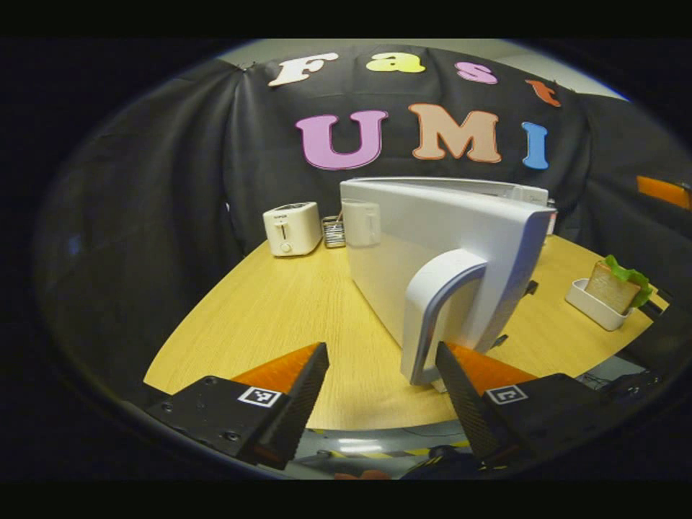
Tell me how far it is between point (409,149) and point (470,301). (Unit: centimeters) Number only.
75.5
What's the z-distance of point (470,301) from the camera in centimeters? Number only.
11.1
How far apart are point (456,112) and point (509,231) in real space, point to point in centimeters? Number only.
83.6
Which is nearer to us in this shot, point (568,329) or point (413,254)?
point (413,254)
